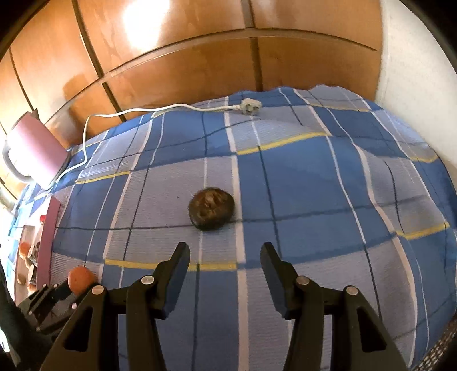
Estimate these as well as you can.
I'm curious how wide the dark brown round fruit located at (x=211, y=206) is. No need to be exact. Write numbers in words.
five centimetres
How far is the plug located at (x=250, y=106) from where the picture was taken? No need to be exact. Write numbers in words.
twenty-eight centimetres
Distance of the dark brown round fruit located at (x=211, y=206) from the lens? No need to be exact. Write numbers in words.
seventeen centimetres
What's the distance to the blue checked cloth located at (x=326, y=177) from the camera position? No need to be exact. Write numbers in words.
nineteen centimetres
